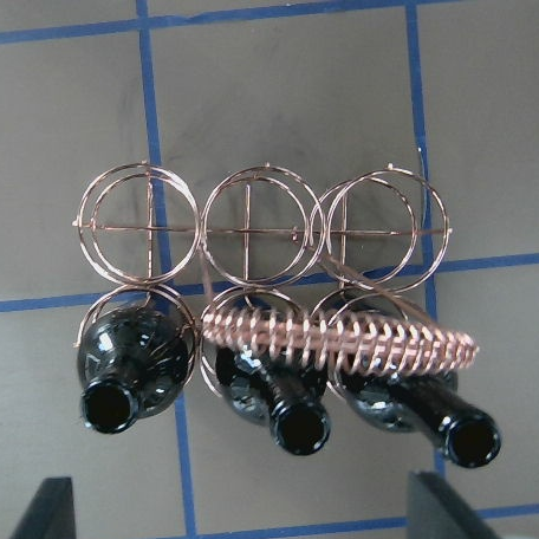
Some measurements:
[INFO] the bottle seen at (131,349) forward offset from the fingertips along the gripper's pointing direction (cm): 14.4
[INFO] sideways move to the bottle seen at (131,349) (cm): 4.8 left
